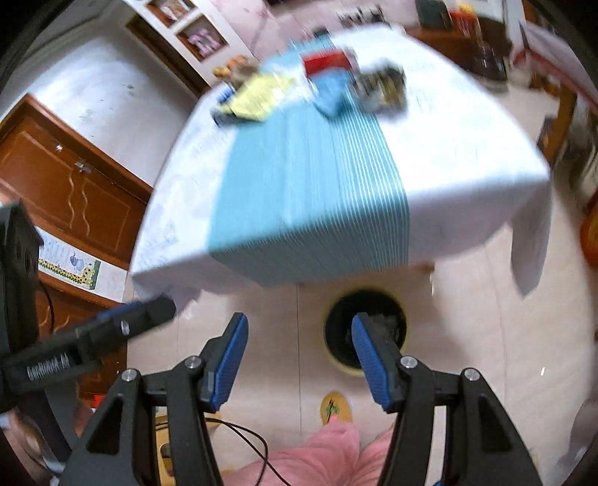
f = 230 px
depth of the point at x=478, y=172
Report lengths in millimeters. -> 153 millimeters
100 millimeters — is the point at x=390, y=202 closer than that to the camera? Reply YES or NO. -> NO
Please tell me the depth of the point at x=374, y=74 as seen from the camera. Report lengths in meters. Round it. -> 0.20 meters
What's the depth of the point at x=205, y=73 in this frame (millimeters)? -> 1288 millimeters
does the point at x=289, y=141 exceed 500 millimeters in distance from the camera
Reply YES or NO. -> NO
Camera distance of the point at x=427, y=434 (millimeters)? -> 41 millimeters
